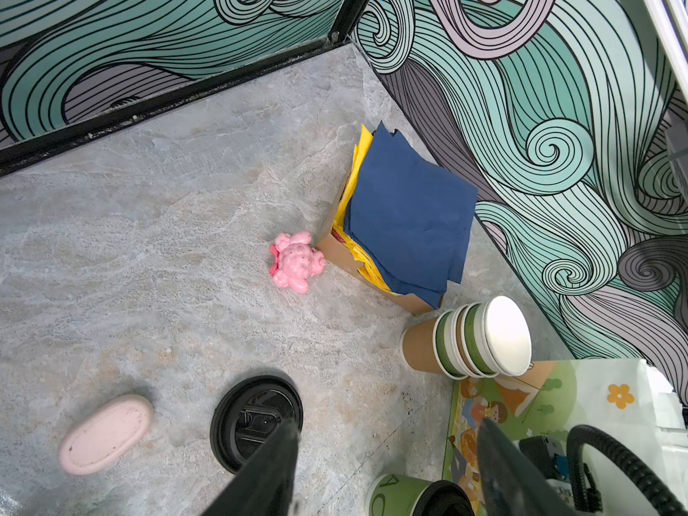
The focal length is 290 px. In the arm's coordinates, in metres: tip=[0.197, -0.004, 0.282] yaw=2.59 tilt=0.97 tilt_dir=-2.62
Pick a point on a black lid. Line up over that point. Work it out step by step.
Black lid: pixel (263, 402)
Where the gripper would land: (238, 398)
Error right in the image ≈ 0.024 m
Error up in the image ≈ -0.004 m
Image right, in the arm's axes = (cos(yaw), sin(yaw)) = (cos(2.59), sin(2.59)) = (-0.852, 0.524)
Image up, in the arm's axes = (-sin(yaw), cos(yaw)) = (-0.524, -0.852)
Move = error right × image right + error up × image up = 0.024 × (-0.852, 0.524) + (-0.004) × (-0.524, -0.852) = (-0.018, 0.016) m
Goal = tip + move = (0.197, -0.004) + (-0.018, 0.016) = (0.179, 0.012) m
Length of the move = √((-0.018)² + 0.016²) = 0.024 m
Lined up before the move (within 0.02 m)? 0.024 ≥ 0.02, so no
